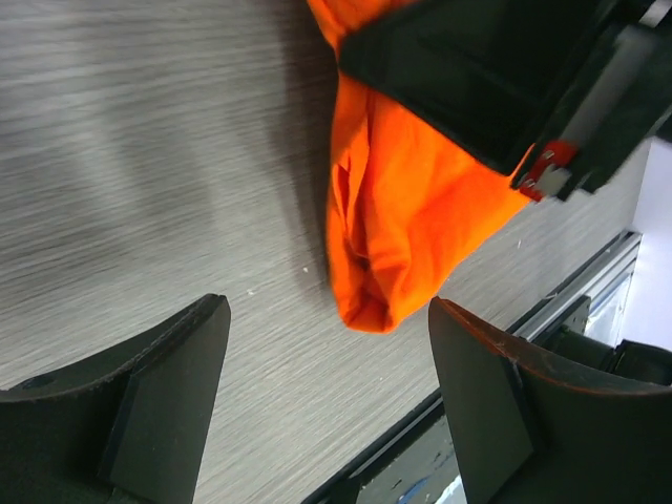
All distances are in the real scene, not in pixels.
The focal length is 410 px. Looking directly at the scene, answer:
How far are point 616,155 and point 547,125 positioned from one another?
0.76 inches

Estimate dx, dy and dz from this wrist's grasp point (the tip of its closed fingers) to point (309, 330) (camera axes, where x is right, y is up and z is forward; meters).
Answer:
(-0.013, -0.027, 0.094)

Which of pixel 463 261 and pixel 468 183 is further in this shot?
pixel 463 261

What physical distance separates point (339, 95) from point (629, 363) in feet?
1.452

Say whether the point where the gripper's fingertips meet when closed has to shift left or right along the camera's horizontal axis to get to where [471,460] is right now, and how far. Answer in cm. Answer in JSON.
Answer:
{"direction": "right", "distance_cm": 3.8}

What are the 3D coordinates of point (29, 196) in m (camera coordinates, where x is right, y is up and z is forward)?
(-0.105, 0.020, 0.139)

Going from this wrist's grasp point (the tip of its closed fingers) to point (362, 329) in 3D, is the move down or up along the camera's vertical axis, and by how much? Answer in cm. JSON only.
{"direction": "down", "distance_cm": 2.3}

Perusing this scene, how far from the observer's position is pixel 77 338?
162 millimetres

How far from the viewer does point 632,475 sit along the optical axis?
2.12 inches

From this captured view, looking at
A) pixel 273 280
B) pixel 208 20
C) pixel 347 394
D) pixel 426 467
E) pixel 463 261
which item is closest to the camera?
pixel 208 20

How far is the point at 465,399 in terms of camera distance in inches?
4.28

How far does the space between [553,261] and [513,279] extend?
90 millimetres

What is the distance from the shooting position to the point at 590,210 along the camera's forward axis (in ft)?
1.620

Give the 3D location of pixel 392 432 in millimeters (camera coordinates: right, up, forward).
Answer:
(47, -150, 347)

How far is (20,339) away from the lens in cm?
14.9

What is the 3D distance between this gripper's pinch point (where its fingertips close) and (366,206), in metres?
0.064

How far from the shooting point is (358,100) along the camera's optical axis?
0.168 meters

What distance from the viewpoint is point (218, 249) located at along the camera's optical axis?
19.0cm

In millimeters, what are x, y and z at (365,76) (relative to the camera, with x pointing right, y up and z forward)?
(11, 68, 156)

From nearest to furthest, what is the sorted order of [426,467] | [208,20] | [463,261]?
[208,20]
[463,261]
[426,467]

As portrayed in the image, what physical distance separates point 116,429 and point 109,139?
115 mm

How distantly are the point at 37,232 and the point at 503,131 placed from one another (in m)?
0.163

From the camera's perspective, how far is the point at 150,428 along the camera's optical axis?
86 millimetres

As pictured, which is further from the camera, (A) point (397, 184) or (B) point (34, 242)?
(A) point (397, 184)

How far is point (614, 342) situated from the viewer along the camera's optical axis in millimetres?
755

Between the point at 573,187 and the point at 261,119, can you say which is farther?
the point at 261,119

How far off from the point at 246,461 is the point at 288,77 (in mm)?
211
